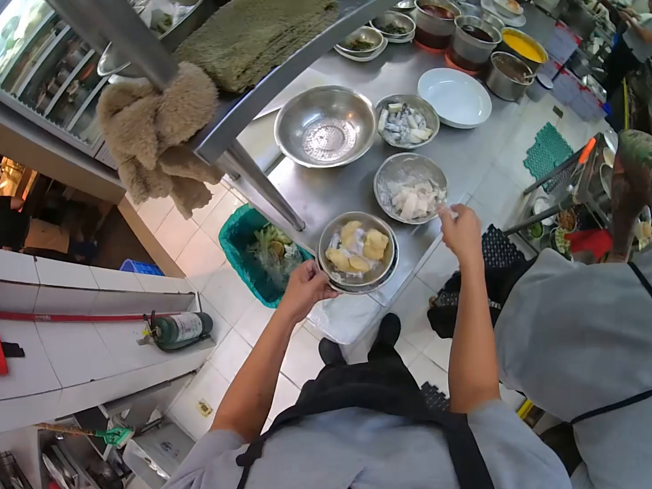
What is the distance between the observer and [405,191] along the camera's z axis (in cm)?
60.5

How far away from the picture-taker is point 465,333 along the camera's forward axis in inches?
16.02

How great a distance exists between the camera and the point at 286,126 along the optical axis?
635mm

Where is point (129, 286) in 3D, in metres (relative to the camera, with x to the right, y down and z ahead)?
(-0.925, 0.192, 1.042)

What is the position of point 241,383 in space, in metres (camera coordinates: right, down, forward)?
(-0.152, 0.244, 0.426)

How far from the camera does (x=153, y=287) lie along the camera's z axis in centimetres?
119.4

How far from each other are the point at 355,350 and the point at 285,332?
0.946 meters

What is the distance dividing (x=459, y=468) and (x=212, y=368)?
153.3 cm

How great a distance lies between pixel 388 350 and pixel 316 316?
0.441m

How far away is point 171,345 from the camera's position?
108.6 cm

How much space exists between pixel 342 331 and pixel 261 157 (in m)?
0.702

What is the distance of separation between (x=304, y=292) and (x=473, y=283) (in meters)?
0.314

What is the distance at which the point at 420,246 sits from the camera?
2.118 ft

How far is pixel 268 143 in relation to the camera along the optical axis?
714mm

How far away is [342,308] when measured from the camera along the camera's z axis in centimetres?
107.3

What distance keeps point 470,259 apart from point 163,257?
165.0 centimetres

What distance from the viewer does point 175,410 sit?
4.263 ft

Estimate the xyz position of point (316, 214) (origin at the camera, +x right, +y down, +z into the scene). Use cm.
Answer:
(-2.4, -7.5, 67.1)
